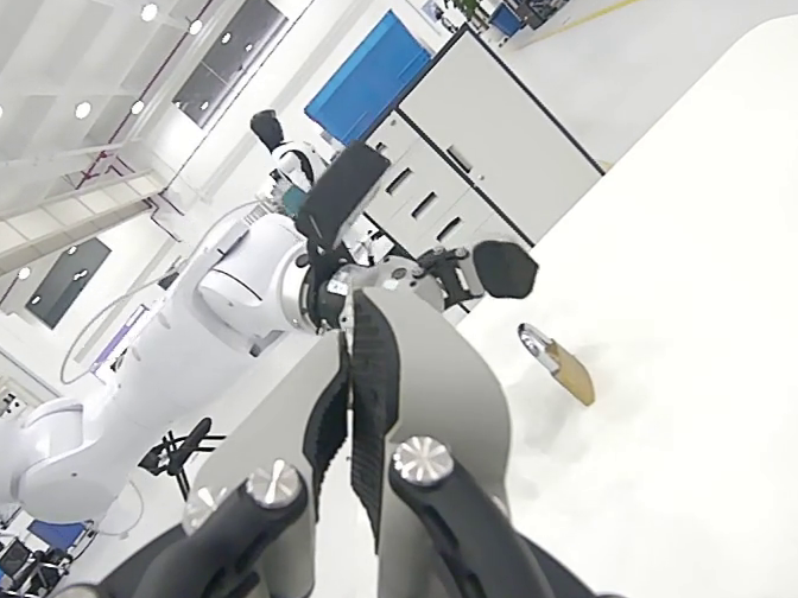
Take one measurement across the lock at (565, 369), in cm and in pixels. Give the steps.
Actual size ≈ 6.7 cm
Edges: (521, 325), (594, 398)
Size in the image = √((594 − 521)² + (398 − 325)²) = 103 px
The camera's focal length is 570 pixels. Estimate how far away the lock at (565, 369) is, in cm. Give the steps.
Distance = focal length × actual size / size in the image = 570 × 6.7 / 103 = 37.1 cm
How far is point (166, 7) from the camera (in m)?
5.435
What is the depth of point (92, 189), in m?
6.052
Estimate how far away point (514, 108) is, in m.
2.052
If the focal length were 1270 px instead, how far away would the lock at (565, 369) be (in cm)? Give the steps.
Distance = focal length × actual size / size in the image = 1270 × 6.7 / 103 = 82.6 cm
